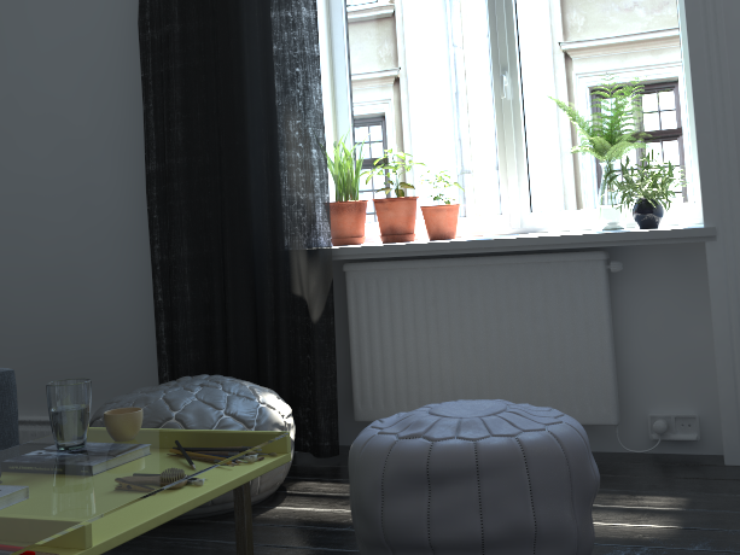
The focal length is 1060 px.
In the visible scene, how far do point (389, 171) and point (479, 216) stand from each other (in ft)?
1.46

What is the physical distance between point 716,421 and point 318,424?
54.7 inches

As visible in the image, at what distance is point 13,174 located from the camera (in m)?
4.70

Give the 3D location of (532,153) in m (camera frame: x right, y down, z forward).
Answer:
(0.65, -0.49, 4.23)

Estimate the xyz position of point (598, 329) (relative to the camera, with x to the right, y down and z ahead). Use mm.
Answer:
(788, 178, 3716)

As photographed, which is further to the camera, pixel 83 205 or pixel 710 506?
pixel 83 205

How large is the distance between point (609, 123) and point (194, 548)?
6.72 ft

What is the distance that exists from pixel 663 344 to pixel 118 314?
2.21 m

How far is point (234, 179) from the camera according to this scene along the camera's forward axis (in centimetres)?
409

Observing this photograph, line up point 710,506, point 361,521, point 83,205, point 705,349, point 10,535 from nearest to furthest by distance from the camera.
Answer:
point 361,521, point 710,506, point 705,349, point 83,205, point 10,535

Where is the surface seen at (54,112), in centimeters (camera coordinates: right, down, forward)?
(-137, -71, 458)

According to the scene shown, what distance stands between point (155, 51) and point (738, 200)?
229 cm

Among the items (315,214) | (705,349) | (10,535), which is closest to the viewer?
(705,349)

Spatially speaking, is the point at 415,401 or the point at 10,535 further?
the point at 10,535

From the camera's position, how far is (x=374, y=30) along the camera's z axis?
447 cm

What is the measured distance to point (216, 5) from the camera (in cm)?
405

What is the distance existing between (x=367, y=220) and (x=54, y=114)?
1.43 meters

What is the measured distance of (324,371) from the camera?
3955 mm

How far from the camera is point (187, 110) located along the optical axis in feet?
13.5

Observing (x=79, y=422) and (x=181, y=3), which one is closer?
(x=79, y=422)

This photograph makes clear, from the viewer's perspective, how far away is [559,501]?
2.47 m

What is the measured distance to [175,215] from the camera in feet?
13.6

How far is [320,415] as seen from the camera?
13.0ft
